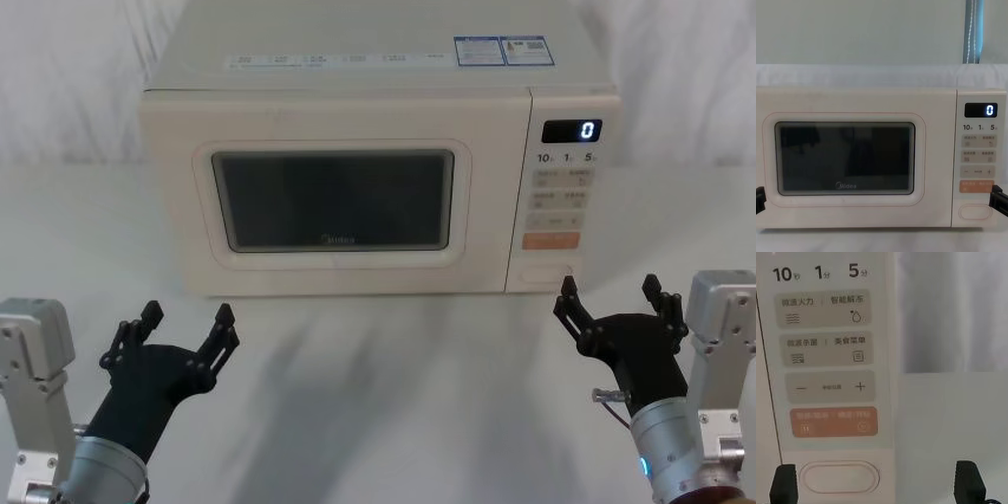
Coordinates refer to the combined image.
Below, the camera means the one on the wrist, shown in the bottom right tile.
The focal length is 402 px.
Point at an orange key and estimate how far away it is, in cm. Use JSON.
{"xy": [833, 423], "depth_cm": 27.2}
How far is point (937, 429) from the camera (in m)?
0.413
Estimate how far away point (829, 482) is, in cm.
29.0
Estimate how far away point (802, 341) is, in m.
0.252
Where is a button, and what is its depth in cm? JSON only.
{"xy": [839, 478], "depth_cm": 28.8}
